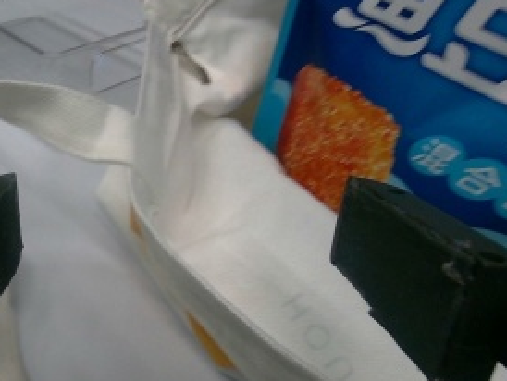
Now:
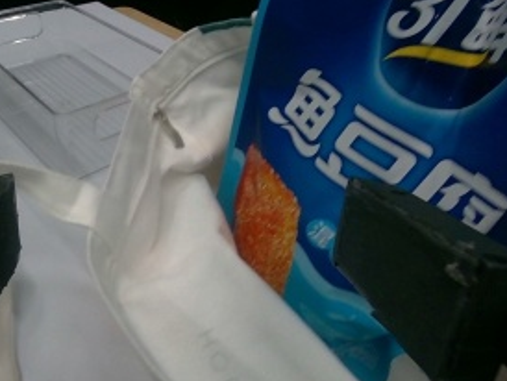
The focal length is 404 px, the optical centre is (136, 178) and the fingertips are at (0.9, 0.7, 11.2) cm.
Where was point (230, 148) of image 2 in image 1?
[269, 81]
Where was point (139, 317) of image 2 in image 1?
[204, 284]
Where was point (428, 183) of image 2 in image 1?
out of view
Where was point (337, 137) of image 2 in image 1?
[459, 20]
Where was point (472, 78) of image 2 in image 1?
out of view
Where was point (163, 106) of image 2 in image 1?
[181, 36]
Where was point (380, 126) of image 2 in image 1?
out of view
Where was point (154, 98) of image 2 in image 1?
[171, 26]
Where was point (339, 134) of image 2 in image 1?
[463, 14]
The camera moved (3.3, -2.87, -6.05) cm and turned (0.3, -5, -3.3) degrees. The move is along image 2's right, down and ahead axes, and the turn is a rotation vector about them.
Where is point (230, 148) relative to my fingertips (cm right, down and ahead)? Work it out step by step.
Same point in image 1: (269, 81)
Lens distortion: small
Corrected for the turn = (269, 81) rotated by (-0.3, 5, 3.3) degrees = (315, 89)
Disparity in x = 315 - 230 = 85 px
Pixels from centre = 315 - 136 = 179 px
Depth = (focal length × move right - pixels from centre × move ahead) / disparity = (404 × 3.3 - 179 × (-6.05)) / 85 = (1333.2 - (-1082.95)) / 85 = 2416.15 / 85 = 28.4 cm
Right of the camera = (x - centre x) × depth / focal length = (230 - 136) × 28.4 / 404 = 6.6 cm
Down from the camera = (y - centre y) × depth / focal length = (148 - 178) × 28.4 / 404 = -2.1 cm
From the fingertips = (right, down, depth) - fingertips = (6.6, -2.1, 28.4) - (0.9, 0.7, 11.2) = (5.7, -2.8, 17.2) cm
Between the fingers? no
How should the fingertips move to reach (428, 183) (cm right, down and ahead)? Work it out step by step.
Same point in image 1: out of view, so can't triangulate
Estimated depth ≈ 16.5 cm
Right of the camera ≈ 12.1 cm
Down from the camera ≈ 0.2 cm
From the fingertips = (right, down, depth) - fingertips = (12.1, 0.2, 16.5) - (0.9, 0.7, 11.2) = (11.2, -0.5, 5.3) cm
Between the fingers? no
